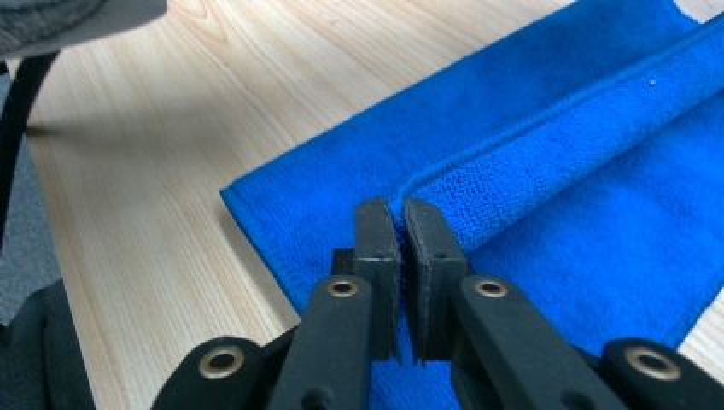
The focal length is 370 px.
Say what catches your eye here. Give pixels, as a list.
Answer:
- cloth [583, 171]

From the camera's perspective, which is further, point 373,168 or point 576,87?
point 576,87

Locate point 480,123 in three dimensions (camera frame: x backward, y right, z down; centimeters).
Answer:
(-19.4, 6.3, -4.2)

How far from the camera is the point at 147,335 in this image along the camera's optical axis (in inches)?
5.49

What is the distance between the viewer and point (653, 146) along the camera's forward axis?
181 mm

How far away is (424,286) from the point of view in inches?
2.96

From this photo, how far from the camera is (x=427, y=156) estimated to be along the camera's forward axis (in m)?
0.181

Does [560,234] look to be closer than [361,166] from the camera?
Yes

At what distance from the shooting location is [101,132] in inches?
8.06

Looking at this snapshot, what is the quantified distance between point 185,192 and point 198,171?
0.043 feet

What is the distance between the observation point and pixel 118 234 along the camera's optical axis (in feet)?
0.543

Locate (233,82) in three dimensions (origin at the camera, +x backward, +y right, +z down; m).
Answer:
(-0.226, -0.078, -0.074)

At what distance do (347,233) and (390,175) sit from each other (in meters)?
0.037

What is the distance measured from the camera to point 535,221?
158 millimetres

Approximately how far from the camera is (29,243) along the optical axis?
2.903 feet

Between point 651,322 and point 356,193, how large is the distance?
0.117m

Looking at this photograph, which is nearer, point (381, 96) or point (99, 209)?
point (99, 209)

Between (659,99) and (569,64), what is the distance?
2.68 inches
